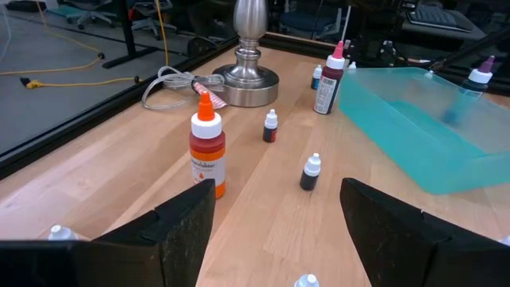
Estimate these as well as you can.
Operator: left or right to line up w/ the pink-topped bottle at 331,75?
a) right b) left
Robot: a)
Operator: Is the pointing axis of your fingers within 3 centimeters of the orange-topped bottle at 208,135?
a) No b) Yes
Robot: a)
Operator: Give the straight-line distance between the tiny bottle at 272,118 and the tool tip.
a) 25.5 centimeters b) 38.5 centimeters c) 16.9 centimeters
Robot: a)
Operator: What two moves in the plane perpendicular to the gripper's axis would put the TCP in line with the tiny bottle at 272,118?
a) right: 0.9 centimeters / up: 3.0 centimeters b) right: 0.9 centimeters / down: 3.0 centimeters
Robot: b)
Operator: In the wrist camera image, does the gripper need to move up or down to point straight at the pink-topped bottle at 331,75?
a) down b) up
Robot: b)
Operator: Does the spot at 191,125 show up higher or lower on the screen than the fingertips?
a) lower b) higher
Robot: b)
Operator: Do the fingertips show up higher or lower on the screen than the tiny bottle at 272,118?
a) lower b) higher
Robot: a)
